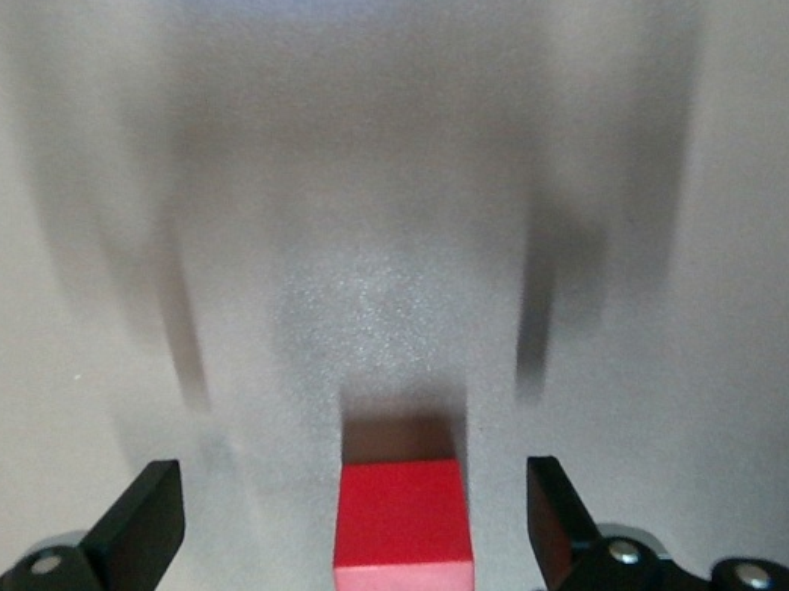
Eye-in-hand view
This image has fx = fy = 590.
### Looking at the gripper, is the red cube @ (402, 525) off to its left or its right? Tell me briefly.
right

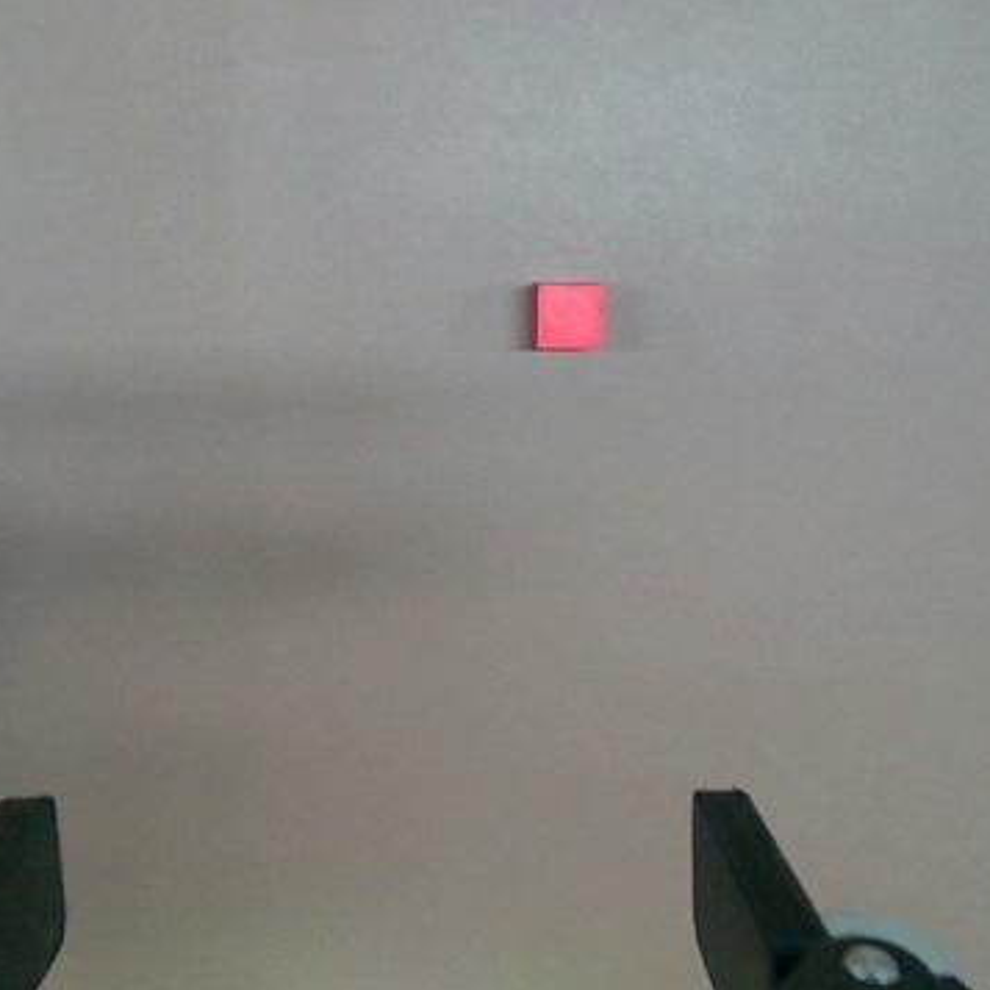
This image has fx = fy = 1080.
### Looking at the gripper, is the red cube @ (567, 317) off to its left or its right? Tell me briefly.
right

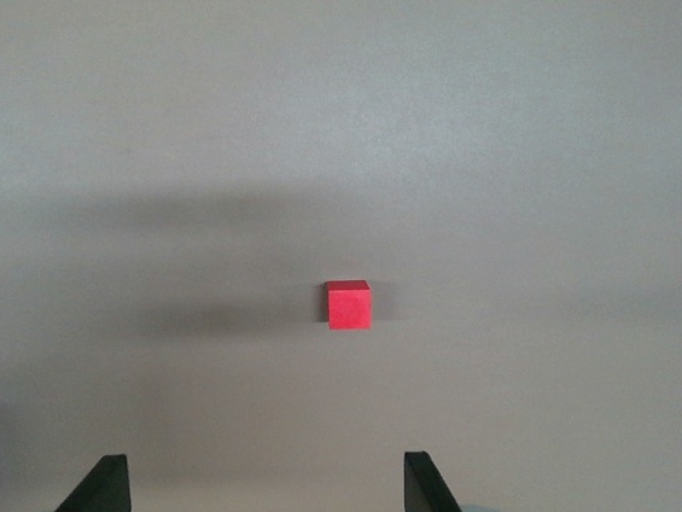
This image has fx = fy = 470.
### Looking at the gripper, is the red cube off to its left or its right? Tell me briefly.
right

